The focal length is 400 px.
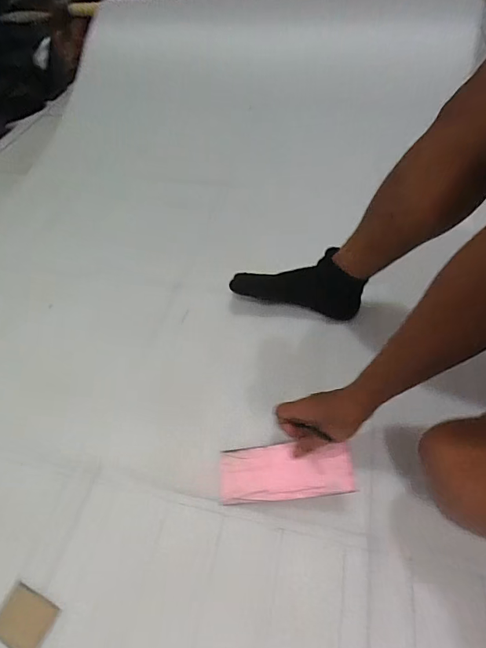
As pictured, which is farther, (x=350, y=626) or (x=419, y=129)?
(x=419, y=129)

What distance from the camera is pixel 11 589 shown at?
48.8cm

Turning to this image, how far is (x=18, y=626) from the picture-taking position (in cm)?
46.4

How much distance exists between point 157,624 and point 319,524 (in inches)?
9.16

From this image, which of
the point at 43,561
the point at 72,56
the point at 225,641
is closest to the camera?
the point at 225,641

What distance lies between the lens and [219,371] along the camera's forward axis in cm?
70.2

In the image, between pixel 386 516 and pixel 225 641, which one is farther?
pixel 386 516

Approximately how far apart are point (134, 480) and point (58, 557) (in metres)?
0.133

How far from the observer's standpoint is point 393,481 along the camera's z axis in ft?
1.816

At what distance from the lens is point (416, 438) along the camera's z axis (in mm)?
597

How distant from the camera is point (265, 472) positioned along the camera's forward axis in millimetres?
556

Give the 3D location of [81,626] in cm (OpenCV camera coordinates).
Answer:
(-19.6, 36.8, 46.2)

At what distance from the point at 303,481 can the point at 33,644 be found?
38.0 cm

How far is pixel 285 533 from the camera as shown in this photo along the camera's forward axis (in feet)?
1.711

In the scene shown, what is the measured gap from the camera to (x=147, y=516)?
0.542 m

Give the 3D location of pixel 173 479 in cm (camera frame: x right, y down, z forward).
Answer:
(-10.4, 23.2, 57.7)

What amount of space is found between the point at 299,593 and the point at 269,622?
0.049 metres

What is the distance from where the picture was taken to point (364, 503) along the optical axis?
54.1cm

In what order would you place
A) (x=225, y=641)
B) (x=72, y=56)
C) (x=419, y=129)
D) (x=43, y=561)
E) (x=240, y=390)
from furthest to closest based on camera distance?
1. (x=419, y=129)
2. (x=72, y=56)
3. (x=240, y=390)
4. (x=43, y=561)
5. (x=225, y=641)

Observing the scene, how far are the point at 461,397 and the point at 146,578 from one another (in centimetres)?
53.0

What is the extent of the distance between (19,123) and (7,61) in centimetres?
18.9

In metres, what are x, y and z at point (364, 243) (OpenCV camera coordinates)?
(0.177, -0.115, 0.598)
